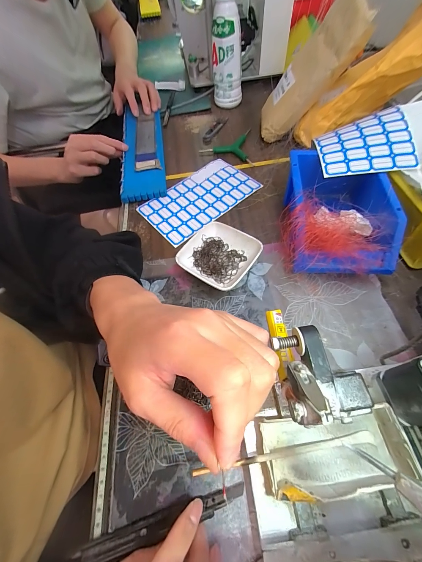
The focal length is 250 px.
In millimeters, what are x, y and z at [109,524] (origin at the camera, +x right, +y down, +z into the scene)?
(-90, 217, 230)

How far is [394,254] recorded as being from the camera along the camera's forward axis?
286 millimetres

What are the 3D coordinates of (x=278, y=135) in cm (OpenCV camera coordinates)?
(13.7, -29.4, 48.1)

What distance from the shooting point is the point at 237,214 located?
0.41 metres

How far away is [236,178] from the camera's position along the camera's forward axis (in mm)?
453

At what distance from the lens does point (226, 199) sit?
0.43m

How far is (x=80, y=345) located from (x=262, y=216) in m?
0.38

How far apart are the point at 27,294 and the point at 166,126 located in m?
0.49

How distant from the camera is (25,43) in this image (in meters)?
0.49

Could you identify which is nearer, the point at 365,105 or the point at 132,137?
the point at 365,105

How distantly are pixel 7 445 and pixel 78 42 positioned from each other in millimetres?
859

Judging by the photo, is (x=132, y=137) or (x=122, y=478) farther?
(x=132, y=137)

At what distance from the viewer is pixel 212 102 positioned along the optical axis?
0.61 meters

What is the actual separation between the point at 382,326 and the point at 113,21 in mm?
967

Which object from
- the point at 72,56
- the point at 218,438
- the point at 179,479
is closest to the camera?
the point at 218,438

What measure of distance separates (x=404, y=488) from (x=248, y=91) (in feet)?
2.64

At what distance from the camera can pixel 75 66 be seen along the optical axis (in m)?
0.61

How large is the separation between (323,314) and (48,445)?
1.248 feet

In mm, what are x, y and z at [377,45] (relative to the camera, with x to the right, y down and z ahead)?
(330, -466, 461)

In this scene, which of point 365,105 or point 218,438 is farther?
point 365,105

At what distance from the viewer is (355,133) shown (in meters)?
0.34

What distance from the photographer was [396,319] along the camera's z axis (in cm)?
29.6

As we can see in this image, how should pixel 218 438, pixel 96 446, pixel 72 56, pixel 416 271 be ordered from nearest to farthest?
pixel 218 438 → pixel 416 271 → pixel 96 446 → pixel 72 56
